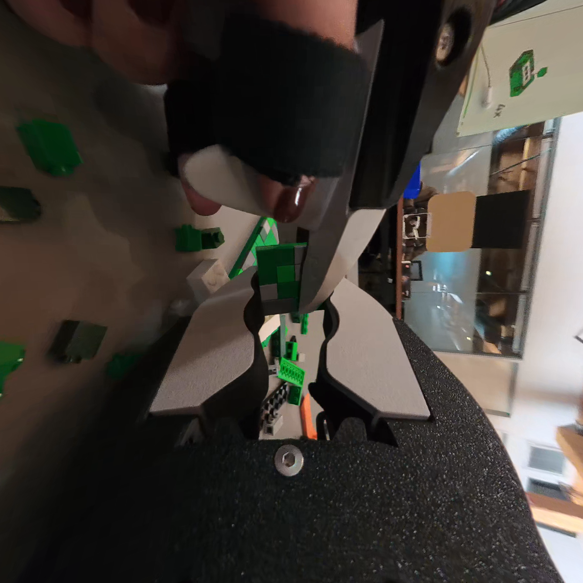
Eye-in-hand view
Query: Is the gap between the camera and the point at (x=62, y=49) smaller than 0.1 ft?
Result: No.
Query: how much further back is the point at (x=536, y=233) compared to the point at (x=109, y=212)
Answer in feet. Roughly is fine.
Result: Approximately 10 ft.
Query: how far apart the point at (x=109, y=212) and the point at (x=545, y=244)
Answer in feet. Roughly is fine.
Result: Approximately 14 ft.
Query: distance camera the point at (x=432, y=189)
Answer in feet. Roughly is fine.
Result: Approximately 7 ft.
Query: More than 20 ft between the camera and the point at (x=545, y=244)?
Result: No.
